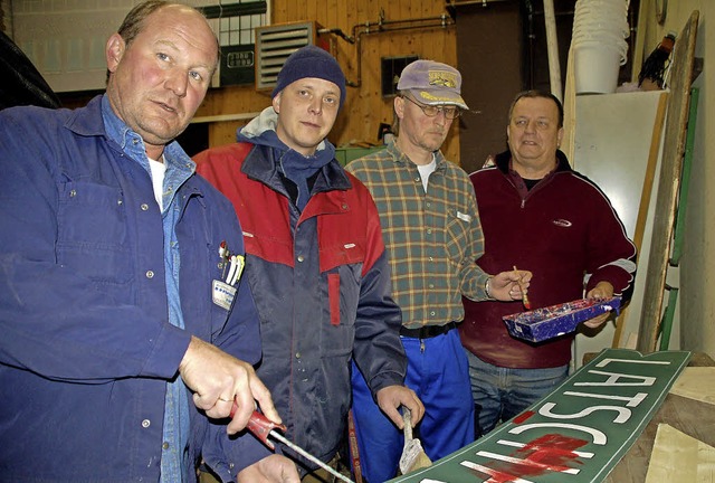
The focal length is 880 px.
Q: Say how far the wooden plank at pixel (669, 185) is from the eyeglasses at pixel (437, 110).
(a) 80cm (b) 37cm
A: a
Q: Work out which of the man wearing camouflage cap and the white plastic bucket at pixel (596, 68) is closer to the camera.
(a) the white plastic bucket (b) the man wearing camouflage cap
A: b
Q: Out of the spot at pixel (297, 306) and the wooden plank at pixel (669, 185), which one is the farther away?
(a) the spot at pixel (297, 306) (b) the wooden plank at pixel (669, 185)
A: b
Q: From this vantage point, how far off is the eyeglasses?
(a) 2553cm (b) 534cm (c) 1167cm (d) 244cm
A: d
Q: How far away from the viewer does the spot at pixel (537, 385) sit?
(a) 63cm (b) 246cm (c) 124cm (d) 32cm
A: b
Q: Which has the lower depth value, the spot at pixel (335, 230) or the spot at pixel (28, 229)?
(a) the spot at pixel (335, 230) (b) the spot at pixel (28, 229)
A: b
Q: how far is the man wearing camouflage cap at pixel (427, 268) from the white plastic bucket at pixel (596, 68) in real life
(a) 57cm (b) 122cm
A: b
